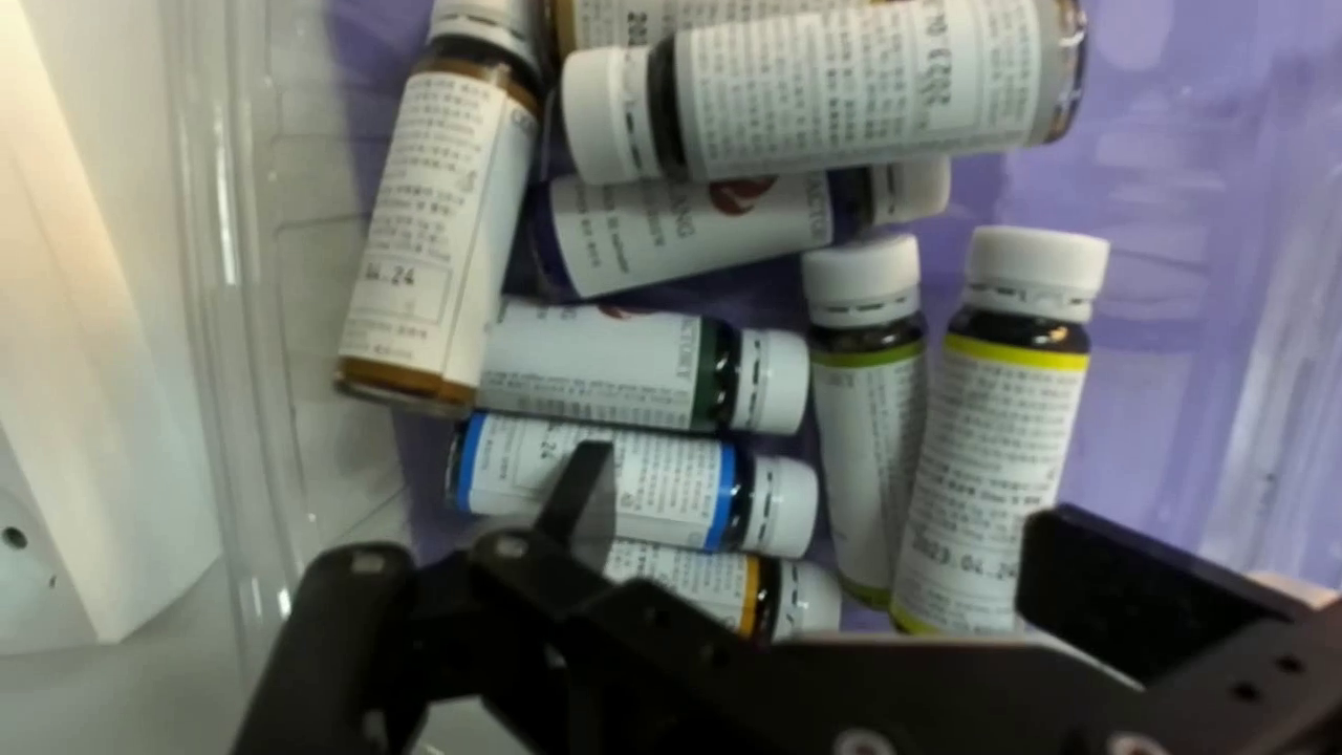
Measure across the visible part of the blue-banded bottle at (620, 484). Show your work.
Actual span ≈ 7.5 cm
Edges: (449, 464), (817, 507)
Span in the image = √((817 - 449)² + (507 - 464)²) = 371 px
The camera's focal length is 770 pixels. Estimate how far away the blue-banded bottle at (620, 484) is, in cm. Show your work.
Distance = focal length × actual span / span in the image = 770 × 7.5 / 371 = 15.6 cm
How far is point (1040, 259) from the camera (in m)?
0.129
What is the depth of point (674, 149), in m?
0.127
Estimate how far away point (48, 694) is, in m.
0.210
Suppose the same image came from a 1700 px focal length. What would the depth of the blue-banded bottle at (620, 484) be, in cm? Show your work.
Distance = focal length × actual span / span in the image = 1700 × 7.5 / 371 = 34.4 cm
